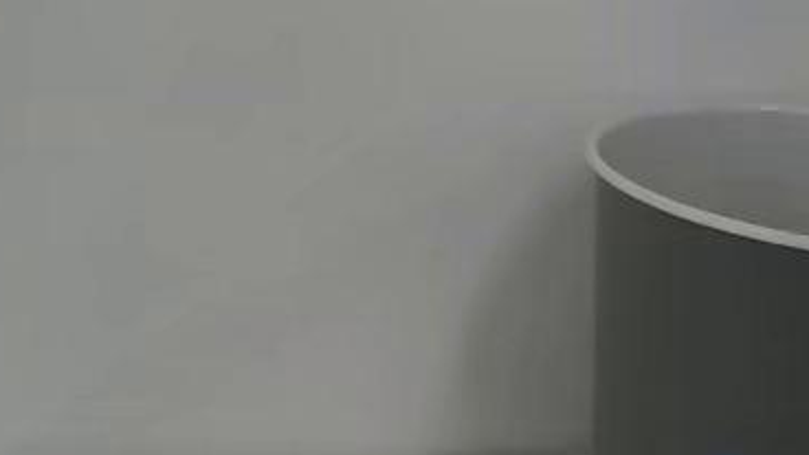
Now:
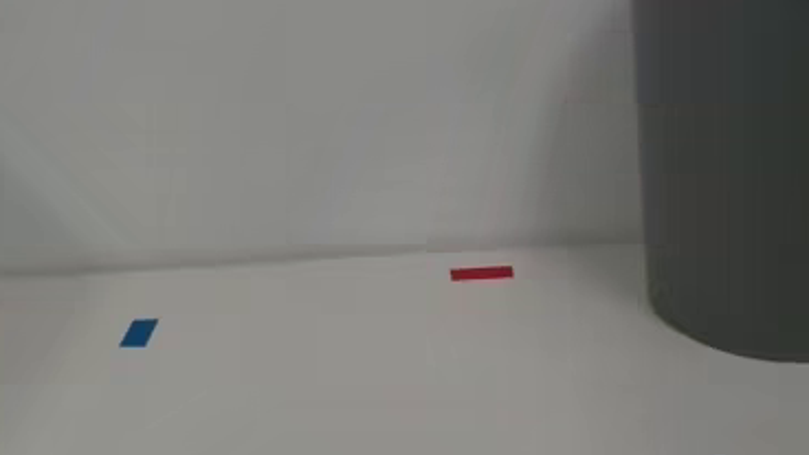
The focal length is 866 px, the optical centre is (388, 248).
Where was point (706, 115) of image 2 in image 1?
[697, 397]
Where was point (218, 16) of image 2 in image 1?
[58, 186]
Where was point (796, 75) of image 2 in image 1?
out of view
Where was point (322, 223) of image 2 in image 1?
[187, 436]
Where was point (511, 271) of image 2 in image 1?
out of view
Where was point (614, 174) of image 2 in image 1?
[547, 385]
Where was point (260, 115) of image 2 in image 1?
[111, 307]
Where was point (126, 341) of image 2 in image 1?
out of view
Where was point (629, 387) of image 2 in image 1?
out of view
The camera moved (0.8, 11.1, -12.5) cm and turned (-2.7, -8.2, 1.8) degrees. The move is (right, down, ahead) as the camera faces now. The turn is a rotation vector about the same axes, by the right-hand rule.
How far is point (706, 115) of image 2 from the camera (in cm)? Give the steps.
Same point in image 1: (697, 397)
Lens distortion: small
Corrected for the turn = (697, 397) rotated by (2.7, 8.2, -1.8) degrees = (847, 351)
Disparity in y = 351 - 115 = 236 px
Pixels from centre = 351 - 248 = 103 px
Depth = (focal length * move down - pixels from centre * move ahead) / disparity = (866 * 11.1 - 103 * (-12.5)) / 236 = (9612.6 - (-1287.5)) / 236 = 10900.1 / 236 = 46.2 cm
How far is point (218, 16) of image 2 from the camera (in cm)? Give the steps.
Same point in image 1: (58, 186)
Lens distortion: small
Corrected for the turn = (58, 186) rotated by (2.7, 8.2, -1.8) degrees = (190, 156)
Disparity in y = 156 - 16 = 140 px
Pixels from centre = 156 - 248 = -92 px
Depth = (focal length * move down - pixels from centre * move ahead) / disparity = (866 * 11.1 - (-92) * (-12.5)) / 140 = (9612.6 - 1150) / 140 = 8462.6 / 140 = 60.4 cm
